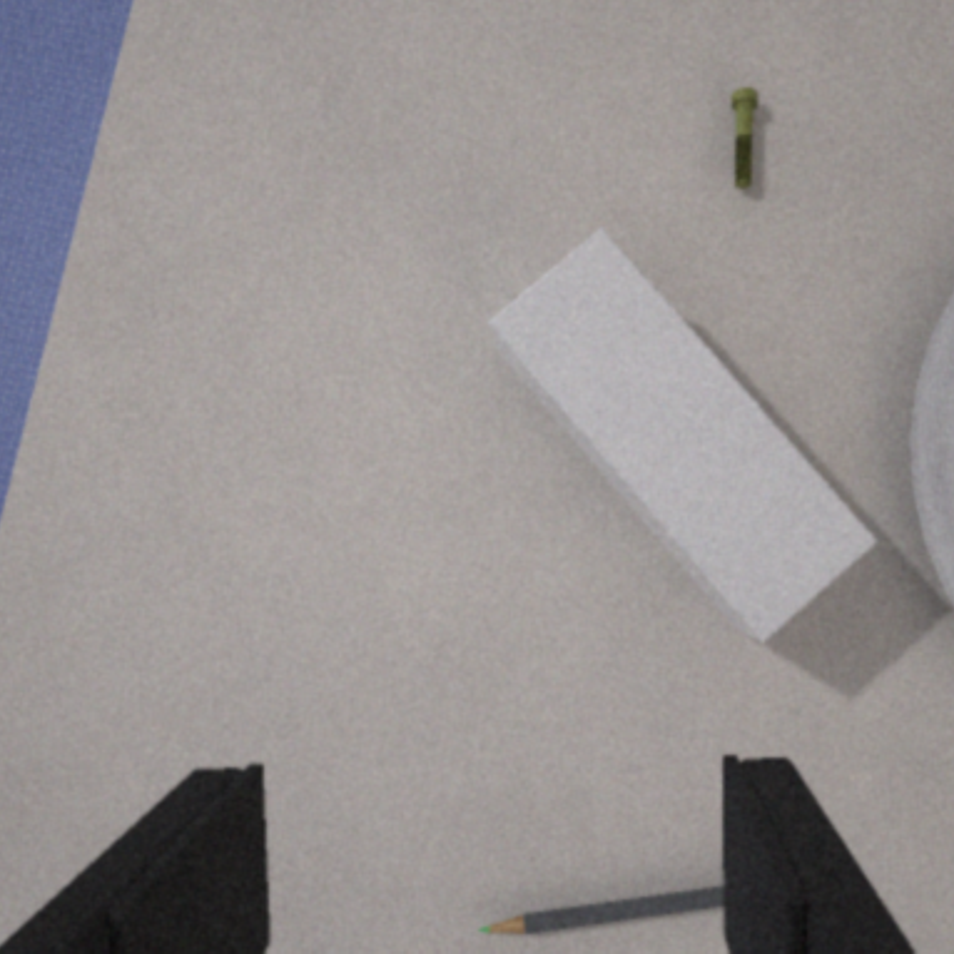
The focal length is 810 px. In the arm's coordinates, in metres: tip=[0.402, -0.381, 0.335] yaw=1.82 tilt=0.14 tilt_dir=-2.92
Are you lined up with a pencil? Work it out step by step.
Pencil: pixel (611, 912)
Going straight down, the gripper lands at: (551, 622)
Error right in the image ≈ 0.024 m
Error up in the image ≈ -0.122 m
Image right, in the arm's axes = (cos(yaw), sin(yaw)) = (cos(1.82), sin(1.82)) = (-0.247, 0.969)
Image up, in the arm's axes = (-sin(yaw), cos(yaw)) = (-0.969, -0.247)
Move = error right × image right + error up × image up = 0.024 × (-0.247, 0.969) + (-0.122) × (-0.969, -0.247) = (0.112, 0.053) m
Target = tip + move = (0.402, -0.381) + (0.112, 0.053) = (0.514, -0.328) m
Length of the move = √(0.112² + 0.053²) = 0.124 m
Lined up (within 0.02 m)? 0.124 ≥ 0.02, so no
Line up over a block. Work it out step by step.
Block: pixel (678, 437)
Going straight down, the gripper lands at: (551, 622)
Error right in the image ≈ 0.050 m
Error up in the image ≈ 0.075 m
Image right, in the arm's axes = (cos(yaw), sin(yaw)) = (cos(1.82), sin(1.82)) = (-0.247, 0.969)
Image up, in the arm's axes = (-sin(yaw), cos(yaw)) = (-0.969, -0.247)
Move = error right × image right + error up × image up = 0.050 × (-0.247, 0.969) + 0.075 × (-0.969, -0.247) = (-0.085, 0.030) m
Target = tip + move = (0.402, -0.381) + (-0.085, 0.030) = (0.317, -0.351) m
Length of the move = √((-0.085)² + 0.030²) = 0.090 m
Lined up to begin with (within 0.02 m)? 0.090 ≥ 0.02, so no
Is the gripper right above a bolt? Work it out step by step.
Bolt: pixel (743, 133)
Going straight down, the gripper lands at: (551, 622)
Error right in the image ≈ 0.089 m
Error up in the image ≈ 0.220 m
Image right, in the arm's axes = (cos(yaw), sin(yaw)) = (cos(1.82), sin(1.82)) = (-0.247, 0.969)
Image up, in the arm's axes = (-sin(yaw), cos(yaw)) = (-0.969, -0.247)
Move = error right × image right + error up × image up = 0.089 × (-0.247, 0.969) + 0.220 × (-0.969, -0.247) = (-0.235, 0.032) m
Target = tip + move = (0.402, -0.381) + (-0.235, 0.032) = (0.167, -0.349) m
Length of the move = √((-0.235)² + 0.032²) = 0.237 m
Lined up (within 0.02 m)? 0.237 ≥ 0.02, so no
